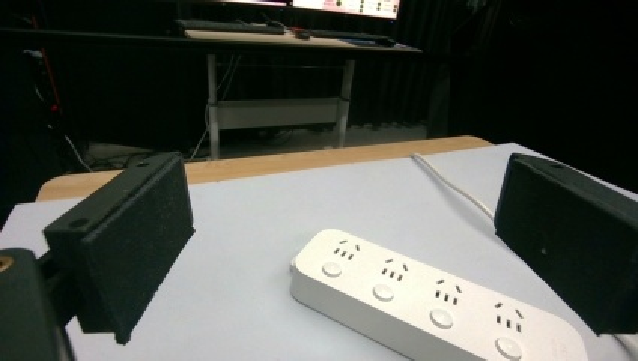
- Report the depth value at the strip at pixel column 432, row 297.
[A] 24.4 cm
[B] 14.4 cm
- A
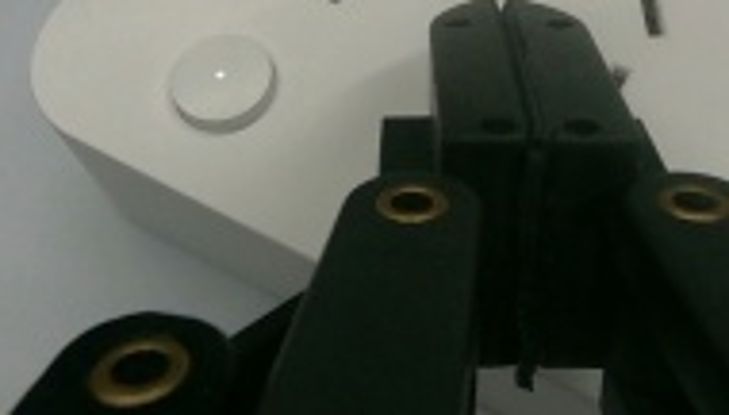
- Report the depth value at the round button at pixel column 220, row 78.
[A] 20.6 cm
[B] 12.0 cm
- B
